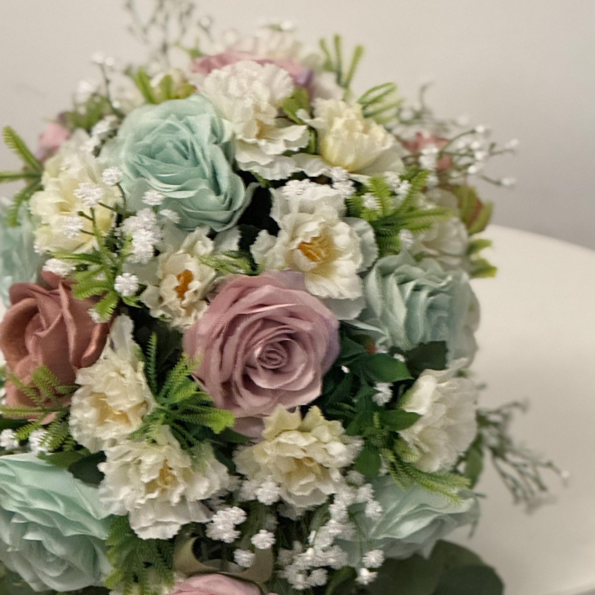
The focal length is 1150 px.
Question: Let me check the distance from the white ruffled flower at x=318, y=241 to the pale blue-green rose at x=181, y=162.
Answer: Close to 6.5 centimetres.

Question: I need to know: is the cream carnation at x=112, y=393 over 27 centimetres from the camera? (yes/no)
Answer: yes

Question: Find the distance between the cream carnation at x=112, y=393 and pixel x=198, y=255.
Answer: roughly 6.4 centimetres

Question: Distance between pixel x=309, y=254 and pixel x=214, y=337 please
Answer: Around 5.4 centimetres, point to point.

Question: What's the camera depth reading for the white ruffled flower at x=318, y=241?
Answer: Approximately 46.1 centimetres.

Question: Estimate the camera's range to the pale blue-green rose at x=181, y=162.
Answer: The depth is 46.7 centimetres.

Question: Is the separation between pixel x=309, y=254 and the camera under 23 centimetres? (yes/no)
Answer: no

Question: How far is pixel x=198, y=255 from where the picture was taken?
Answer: Pixel x=198, y=255 sits about 45.5 centimetres away.

